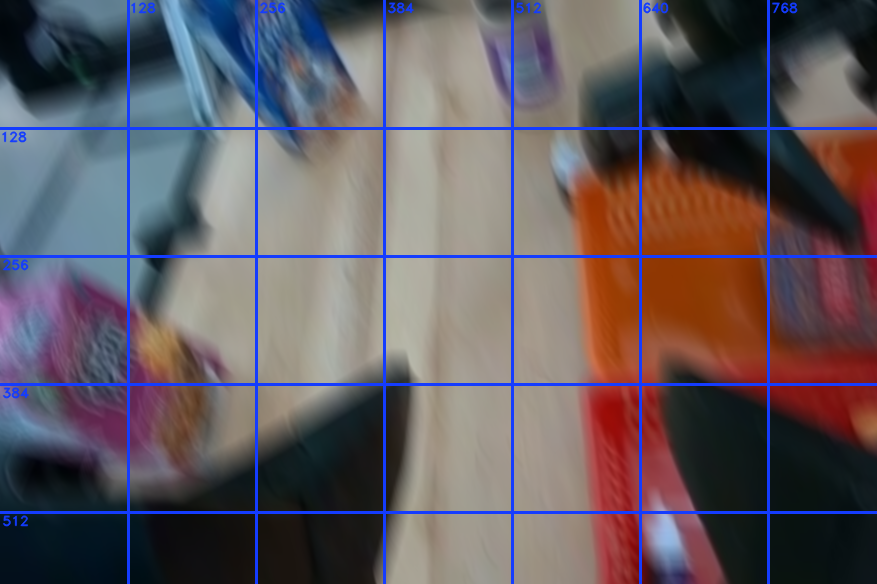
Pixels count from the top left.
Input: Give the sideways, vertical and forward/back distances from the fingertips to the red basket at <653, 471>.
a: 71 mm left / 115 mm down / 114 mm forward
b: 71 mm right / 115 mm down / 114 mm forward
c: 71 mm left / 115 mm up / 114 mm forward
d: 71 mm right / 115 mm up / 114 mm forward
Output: b
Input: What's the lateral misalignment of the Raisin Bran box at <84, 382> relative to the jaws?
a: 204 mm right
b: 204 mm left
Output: b
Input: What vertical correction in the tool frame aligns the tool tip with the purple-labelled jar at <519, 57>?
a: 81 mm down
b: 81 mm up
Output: b
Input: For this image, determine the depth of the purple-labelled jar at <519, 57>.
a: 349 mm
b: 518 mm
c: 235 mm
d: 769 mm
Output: a
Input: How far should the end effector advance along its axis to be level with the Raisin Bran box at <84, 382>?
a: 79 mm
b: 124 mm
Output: b
